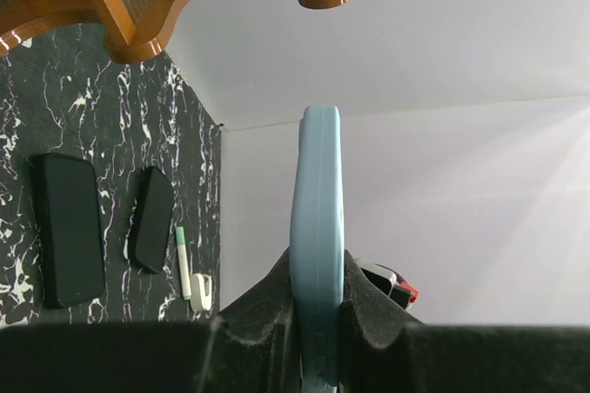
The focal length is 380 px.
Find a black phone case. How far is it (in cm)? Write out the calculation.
Location: (66, 190)
Edges: (62, 154), (76, 302)
Size in pixels = √((76 − 62)² + (302 − 154)²) = 149 px
Real size ≈ 14.8 cm
Depth = focal length × real size / size in pixels = 380 × 14.8 / 149 = 37.7 cm
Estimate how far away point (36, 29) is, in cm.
29.4
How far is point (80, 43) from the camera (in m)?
0.432
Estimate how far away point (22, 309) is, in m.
0.323
